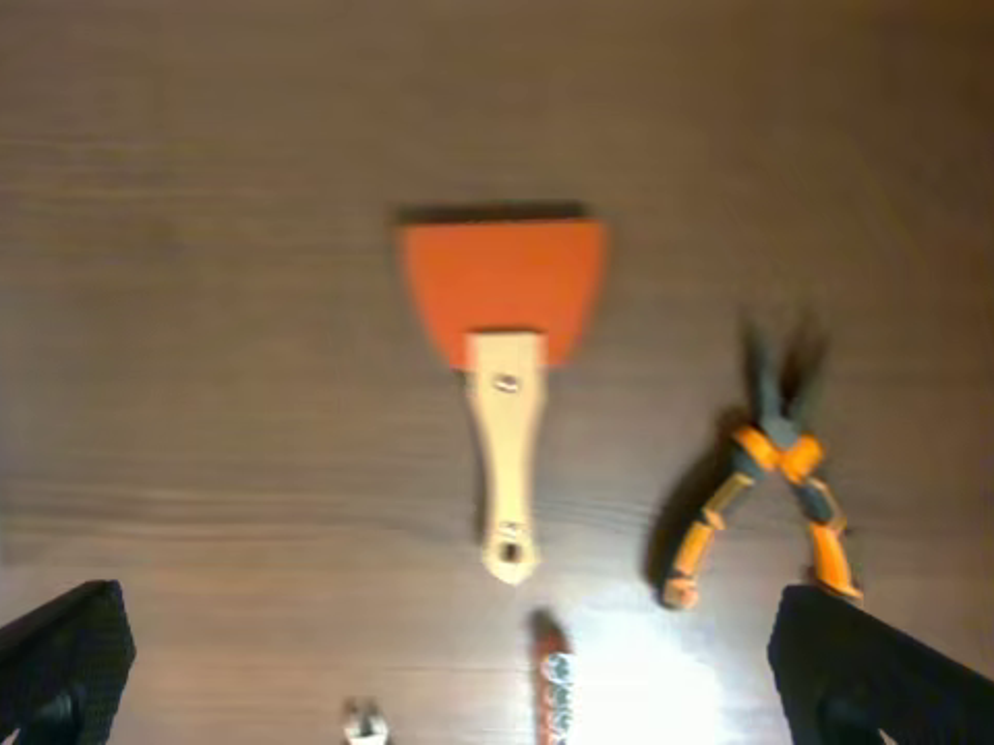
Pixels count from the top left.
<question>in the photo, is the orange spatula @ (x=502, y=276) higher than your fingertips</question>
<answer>Yes.</answer>
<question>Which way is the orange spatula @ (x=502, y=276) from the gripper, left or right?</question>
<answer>Right.</answer>
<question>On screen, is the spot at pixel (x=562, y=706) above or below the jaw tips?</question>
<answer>Below.</answer>
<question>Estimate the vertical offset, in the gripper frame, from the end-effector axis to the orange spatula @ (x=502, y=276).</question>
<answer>Down: 23 mm.</answer>
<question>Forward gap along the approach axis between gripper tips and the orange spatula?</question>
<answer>~246 mm.</answer>
